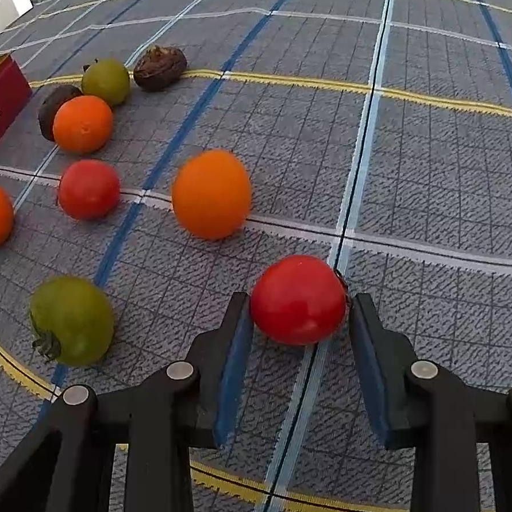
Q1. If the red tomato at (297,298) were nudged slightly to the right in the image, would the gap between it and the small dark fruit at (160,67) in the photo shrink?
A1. No

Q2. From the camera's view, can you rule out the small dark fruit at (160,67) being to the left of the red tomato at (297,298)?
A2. No

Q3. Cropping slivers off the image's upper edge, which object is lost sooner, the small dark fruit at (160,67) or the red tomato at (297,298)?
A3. The small dark fruit

